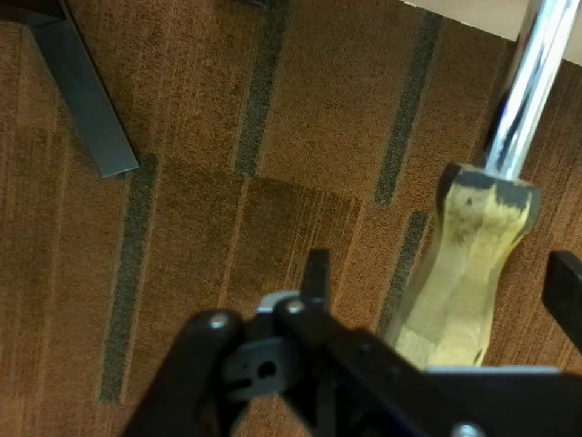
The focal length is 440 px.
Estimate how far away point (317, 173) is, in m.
1.005
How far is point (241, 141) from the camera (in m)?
0.946
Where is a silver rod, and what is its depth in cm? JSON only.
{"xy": [537, 40], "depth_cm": 15.0}
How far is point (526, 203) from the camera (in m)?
0.148
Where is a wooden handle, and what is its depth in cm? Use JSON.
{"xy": [438, 332], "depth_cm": 15.7}
